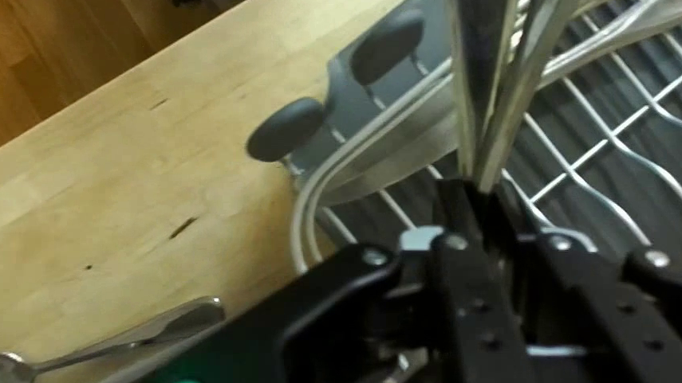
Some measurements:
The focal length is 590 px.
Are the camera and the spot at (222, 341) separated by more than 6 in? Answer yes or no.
no

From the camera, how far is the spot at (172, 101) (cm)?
That's 39 cm.

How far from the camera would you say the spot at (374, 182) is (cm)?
The spot at (374, 182) sits about 33 cm away.

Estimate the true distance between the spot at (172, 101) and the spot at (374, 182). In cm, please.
That's roughly 15 cm.

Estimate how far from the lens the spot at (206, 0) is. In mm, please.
Roughly 1277 mm from the viewpoint.

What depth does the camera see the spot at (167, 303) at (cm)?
Looks like 40 cm.

